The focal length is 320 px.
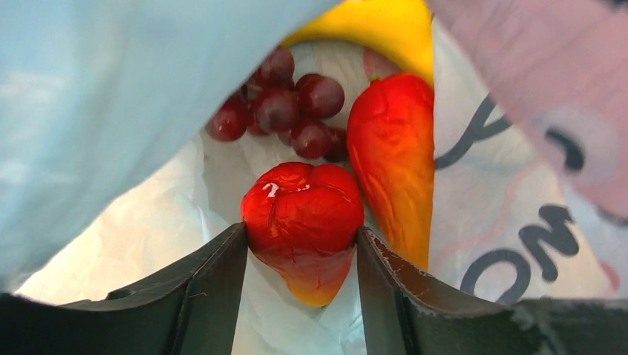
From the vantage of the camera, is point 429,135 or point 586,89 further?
point 586,89

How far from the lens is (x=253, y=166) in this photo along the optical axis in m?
0.185

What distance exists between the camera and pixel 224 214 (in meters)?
0.188

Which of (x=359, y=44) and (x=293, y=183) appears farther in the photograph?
(x=359, y=44)

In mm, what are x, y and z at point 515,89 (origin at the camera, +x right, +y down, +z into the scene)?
(113, -52, 181)

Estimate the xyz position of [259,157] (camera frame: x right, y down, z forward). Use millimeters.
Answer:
(-34, -13, 184)

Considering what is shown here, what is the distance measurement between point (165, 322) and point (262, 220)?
0.069 m

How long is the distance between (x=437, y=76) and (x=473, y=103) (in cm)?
1.8

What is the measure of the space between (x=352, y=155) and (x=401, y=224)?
0.038m

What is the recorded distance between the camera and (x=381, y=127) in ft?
0.458

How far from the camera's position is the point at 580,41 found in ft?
0.584

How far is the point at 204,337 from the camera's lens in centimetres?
8.8

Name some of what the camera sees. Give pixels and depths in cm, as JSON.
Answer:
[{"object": "strawberry", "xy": [304, 203], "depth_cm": 12.9}]

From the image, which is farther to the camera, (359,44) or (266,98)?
(359,44)

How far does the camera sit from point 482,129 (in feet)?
0.404

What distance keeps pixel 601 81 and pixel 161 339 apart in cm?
24.2

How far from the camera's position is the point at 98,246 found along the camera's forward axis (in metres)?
0.190

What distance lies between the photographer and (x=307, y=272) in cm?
14.1
